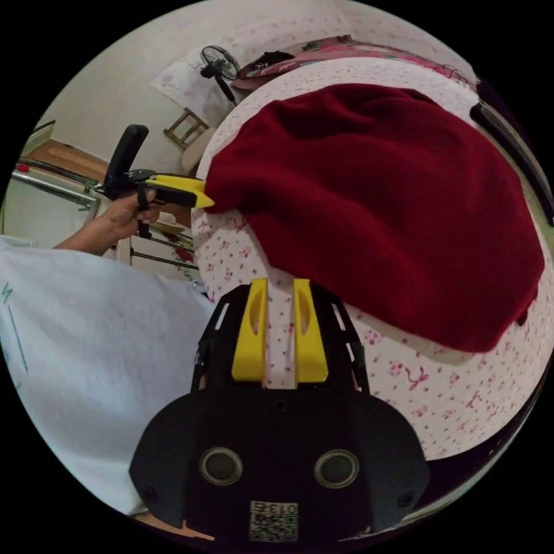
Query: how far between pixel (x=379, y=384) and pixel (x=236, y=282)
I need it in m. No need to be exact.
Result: 0.24 metres
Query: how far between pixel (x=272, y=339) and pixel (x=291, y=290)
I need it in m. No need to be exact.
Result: 0.07 metres
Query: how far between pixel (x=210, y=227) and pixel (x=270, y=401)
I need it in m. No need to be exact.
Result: 0.32 metres
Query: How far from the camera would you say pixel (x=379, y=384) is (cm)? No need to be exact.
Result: 15 centimetres
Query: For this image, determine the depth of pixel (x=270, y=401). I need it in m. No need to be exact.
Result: 0.05 metres
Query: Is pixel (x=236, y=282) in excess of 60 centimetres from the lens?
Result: no
